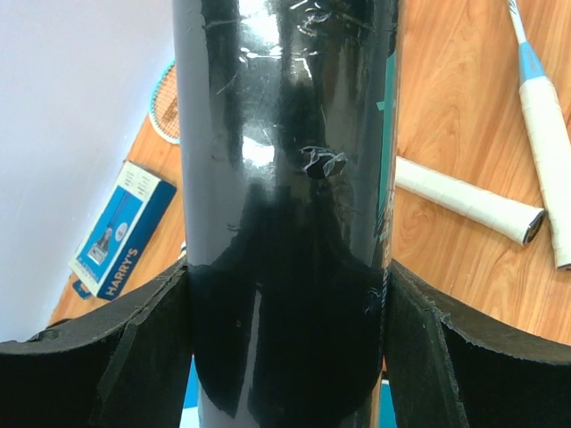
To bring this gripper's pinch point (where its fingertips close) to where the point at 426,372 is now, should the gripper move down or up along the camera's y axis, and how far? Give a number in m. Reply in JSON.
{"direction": "down", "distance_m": 0.019}

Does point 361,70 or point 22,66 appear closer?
point 361,70

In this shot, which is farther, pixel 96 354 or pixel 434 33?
pixel 434 33

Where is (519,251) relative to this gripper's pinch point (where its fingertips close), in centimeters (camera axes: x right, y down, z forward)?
(18.3, 1.0, 14.9)

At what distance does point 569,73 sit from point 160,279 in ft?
1.237

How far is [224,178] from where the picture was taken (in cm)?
9.7

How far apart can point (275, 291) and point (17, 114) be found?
2.127 ft

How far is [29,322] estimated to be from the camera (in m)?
0.652

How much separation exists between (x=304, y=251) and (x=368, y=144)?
31 mm

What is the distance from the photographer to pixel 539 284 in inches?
11.14

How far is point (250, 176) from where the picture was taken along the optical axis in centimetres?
9.4

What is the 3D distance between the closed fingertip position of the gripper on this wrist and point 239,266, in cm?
5.1

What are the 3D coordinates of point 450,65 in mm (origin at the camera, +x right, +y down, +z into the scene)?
(169, -153, 392)

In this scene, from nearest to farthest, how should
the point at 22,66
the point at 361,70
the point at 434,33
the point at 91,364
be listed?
the point at 91,364 → the point at 361,70 → the point at 434,33 → the point at 22,66

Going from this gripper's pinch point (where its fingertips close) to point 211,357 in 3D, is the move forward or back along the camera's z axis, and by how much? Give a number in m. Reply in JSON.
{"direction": "back", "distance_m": 0.035}

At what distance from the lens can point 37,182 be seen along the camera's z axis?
0.620 metres

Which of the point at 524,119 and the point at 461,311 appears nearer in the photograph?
the point at 461,311

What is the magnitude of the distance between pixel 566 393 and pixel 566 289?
11.12 inches

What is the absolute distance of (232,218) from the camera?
0.098 meters

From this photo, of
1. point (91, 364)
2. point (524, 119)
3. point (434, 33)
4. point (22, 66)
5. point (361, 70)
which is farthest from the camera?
point (22, 66)

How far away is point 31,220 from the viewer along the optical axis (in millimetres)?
624

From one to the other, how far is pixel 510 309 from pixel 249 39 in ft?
0.960

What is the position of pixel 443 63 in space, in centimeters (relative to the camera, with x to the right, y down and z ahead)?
(16.5, -15.6, 39.6)

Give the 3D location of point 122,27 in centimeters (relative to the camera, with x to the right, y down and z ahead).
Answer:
(-27.9, -32.1, 66.6)

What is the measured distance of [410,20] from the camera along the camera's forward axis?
0.441 m

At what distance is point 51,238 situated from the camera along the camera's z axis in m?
0.651

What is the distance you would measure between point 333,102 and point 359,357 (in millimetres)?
71
